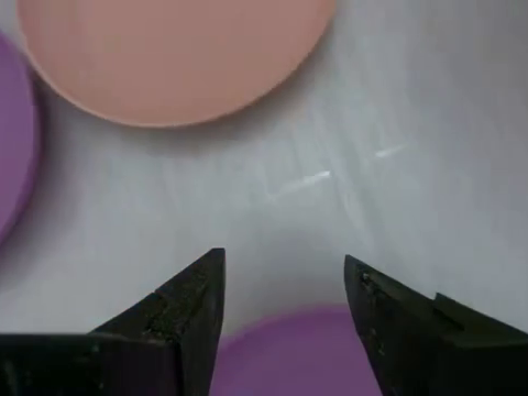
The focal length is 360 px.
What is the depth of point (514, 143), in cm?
20.0
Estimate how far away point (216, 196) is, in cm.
21.2
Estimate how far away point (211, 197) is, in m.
0.212
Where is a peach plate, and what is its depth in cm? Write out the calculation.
Location: (173, 55)
Endpoints: (34, 63), (299, 63)
Size in pixels = 299 − 34 = 265 px
Actual size ≈ 15.8 cm
Depth = focal length × actual size / size in pixels = 360 × 15.8 / 265 = 21.5 cm
